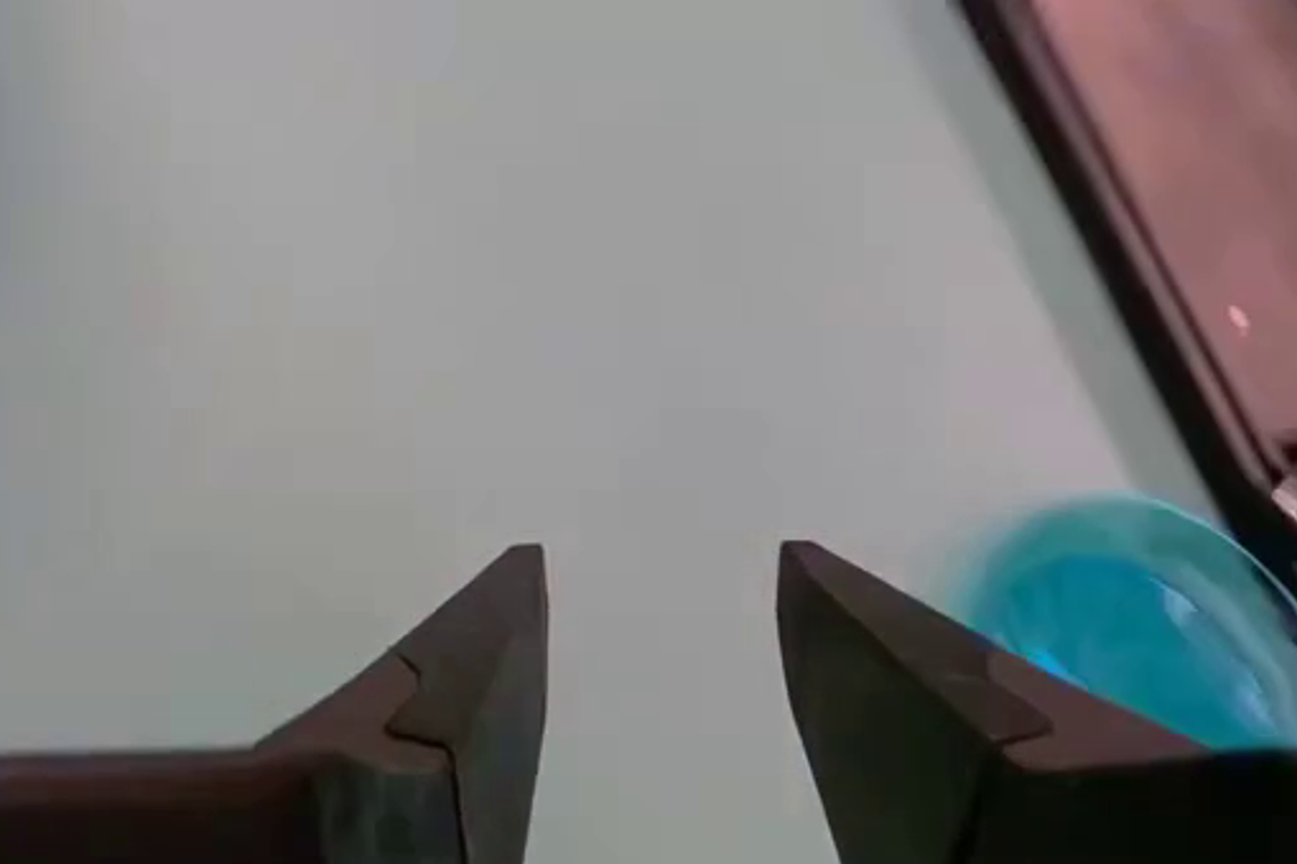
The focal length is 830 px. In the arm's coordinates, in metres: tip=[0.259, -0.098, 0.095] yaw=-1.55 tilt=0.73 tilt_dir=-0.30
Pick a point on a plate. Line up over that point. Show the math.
Plate: pixel (1130, 625)
Where the gripper would land: (503, 671)
Error right in the picture: about 0.214 m
Error up in the picture: about 0.021 m
Picture right, in the arm's axes = (cos(yaw), sin(yaw)) = (cos(-1.55), sin(-1.55)) = (0.021, -1.000)
Picture up, in the arm's axes = (-sin(yaw), cos(yaw)) = (1.000, 0.021)
Move = error right * picture right + error up * picture up = 0.214 * (0.021, -1.000) + 0.021 * (1.000, 0.021) = (0.025, -0.214) m
Goal = tip + move = (0.259, -0.098) + (0.025, -0.214) = (0.284, -0.312) m
Distance to move = sqrt(0.025^2 + (-0.214)^2) = 0.215 m
Lined up before moving (within 0.02 m)? 0.215 >= 0.02, so no
